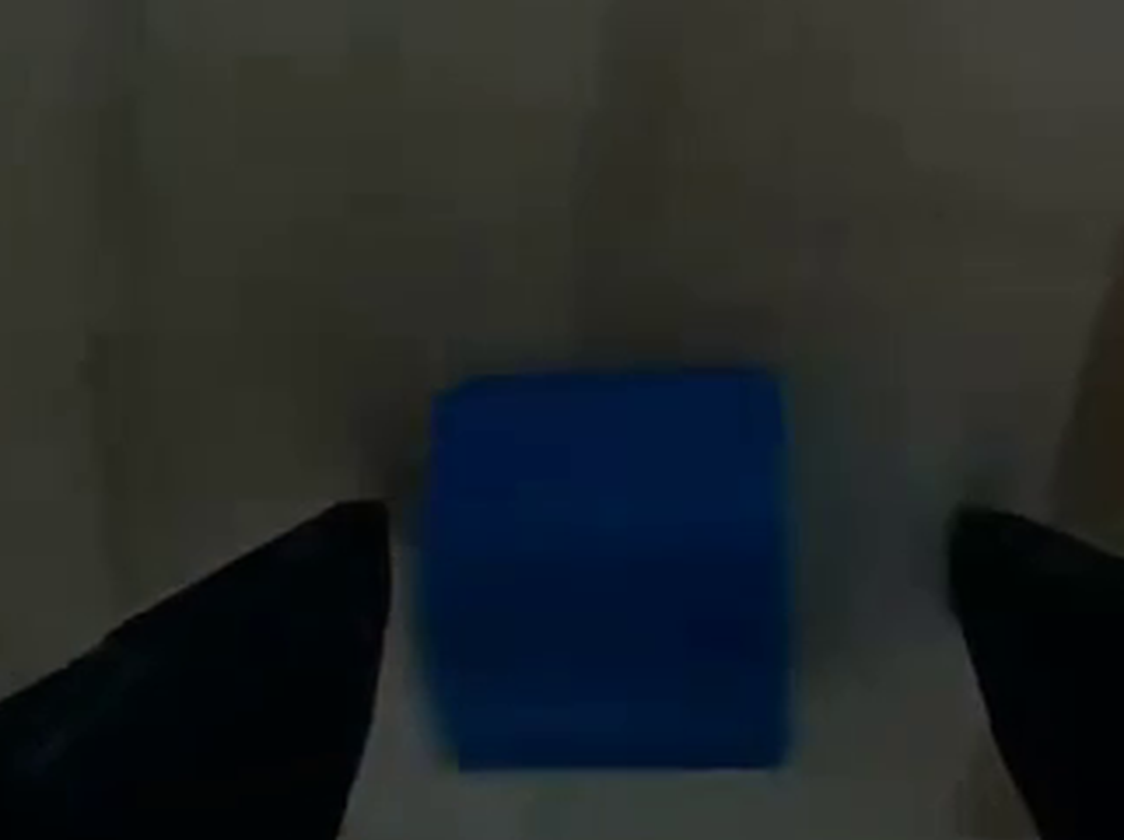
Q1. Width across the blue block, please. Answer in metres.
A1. 0.031

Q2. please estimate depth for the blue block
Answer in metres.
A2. 0.094

